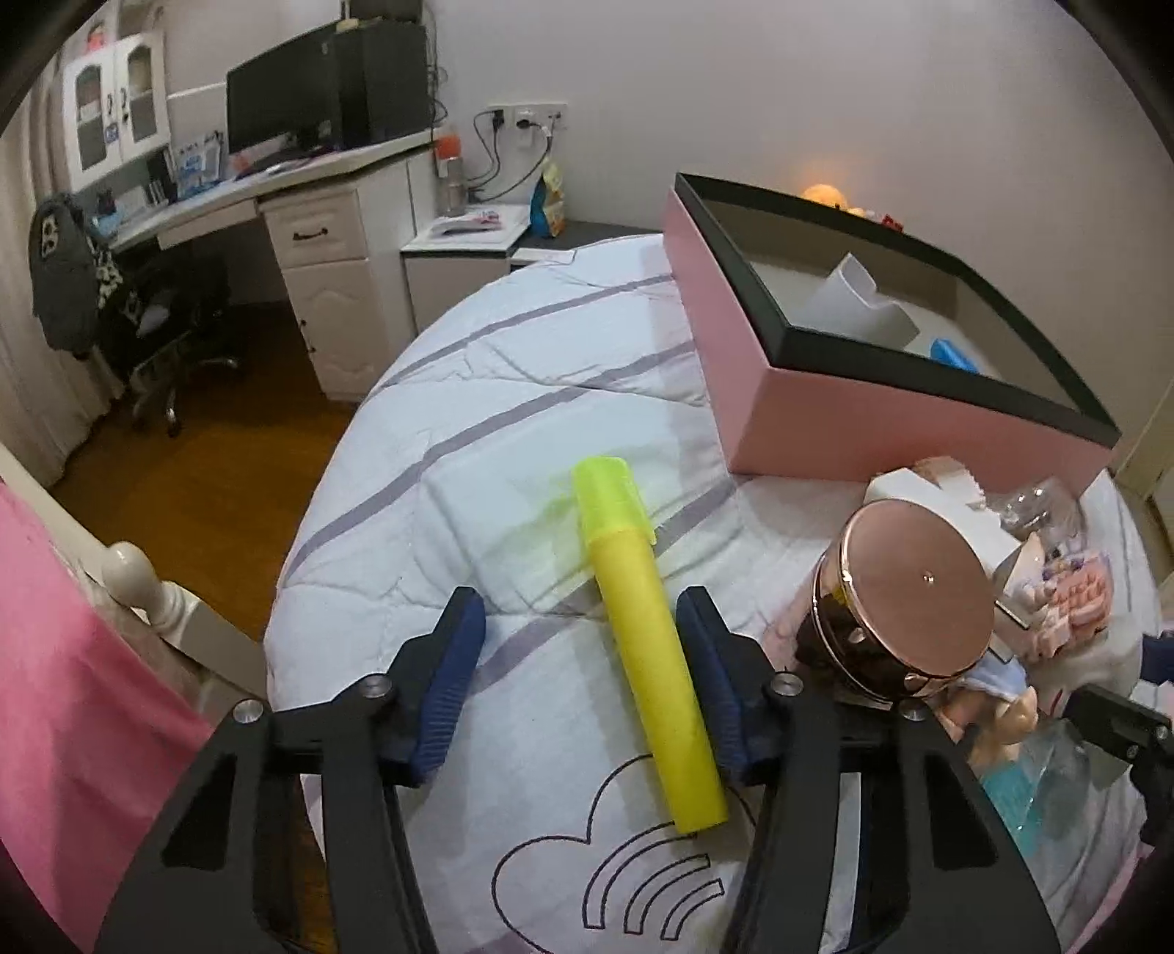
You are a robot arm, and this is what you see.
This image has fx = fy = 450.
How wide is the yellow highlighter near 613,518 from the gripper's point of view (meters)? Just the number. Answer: 0.014
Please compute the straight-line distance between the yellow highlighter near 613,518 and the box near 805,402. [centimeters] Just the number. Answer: 7.3
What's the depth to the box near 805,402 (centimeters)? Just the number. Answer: 12.9
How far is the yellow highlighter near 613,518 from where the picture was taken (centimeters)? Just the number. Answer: 11.7
